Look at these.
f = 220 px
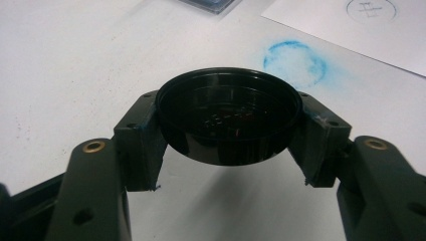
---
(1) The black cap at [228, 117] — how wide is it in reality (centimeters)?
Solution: 5.7
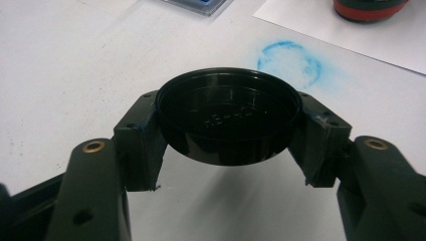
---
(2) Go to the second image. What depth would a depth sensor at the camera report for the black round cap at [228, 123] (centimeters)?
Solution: 10.0
